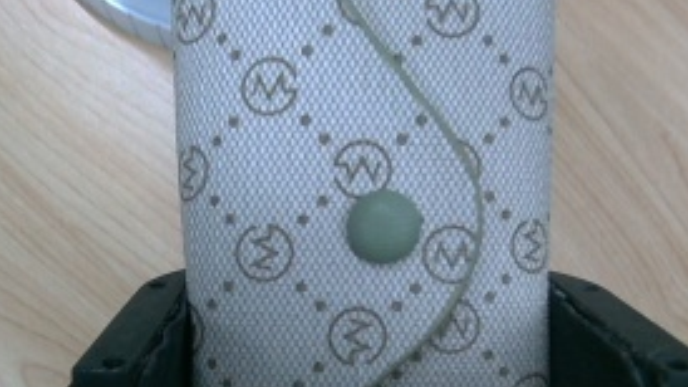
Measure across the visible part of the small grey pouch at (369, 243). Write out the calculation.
True span ≈ 5.3 cm
Edges: (187, 243), (546, 243)
Span in pixels = 546 - 187 = 359 px
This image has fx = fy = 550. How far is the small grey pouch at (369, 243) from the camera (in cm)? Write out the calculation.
Depth = focal length * true span / span in pixels = 550 * 5.3 / 359 = 8.1 cm
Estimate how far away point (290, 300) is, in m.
0.079
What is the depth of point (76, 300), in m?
0.188
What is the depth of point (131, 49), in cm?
19.3
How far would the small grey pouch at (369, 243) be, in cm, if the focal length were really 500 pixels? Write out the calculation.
Depth = focal length * true span / span in pixels = 500 * 5.3 / 359 = 7.4 cm
